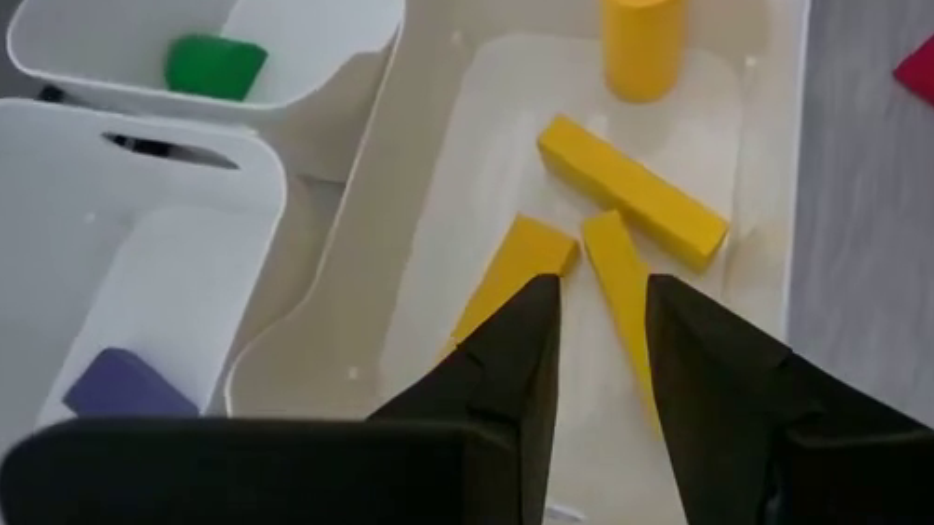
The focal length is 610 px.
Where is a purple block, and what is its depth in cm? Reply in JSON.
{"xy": [118, 388], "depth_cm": 23.1}
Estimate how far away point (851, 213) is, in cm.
23.1
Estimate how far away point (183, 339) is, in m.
0.251
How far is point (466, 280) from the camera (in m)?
0.241
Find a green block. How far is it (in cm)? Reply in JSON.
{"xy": [218, 62], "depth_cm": 28.2}
